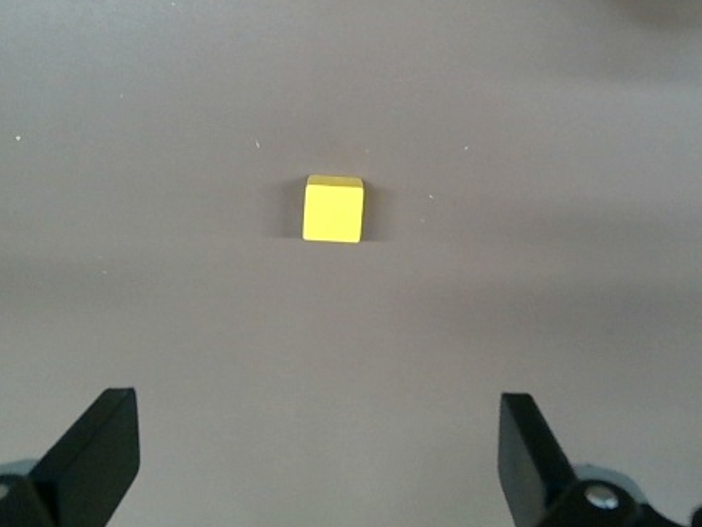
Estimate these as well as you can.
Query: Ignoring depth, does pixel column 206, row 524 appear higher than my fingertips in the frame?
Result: No.
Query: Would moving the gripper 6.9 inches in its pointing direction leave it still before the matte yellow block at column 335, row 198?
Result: Yes.
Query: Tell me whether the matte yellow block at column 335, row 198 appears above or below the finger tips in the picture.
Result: Above.
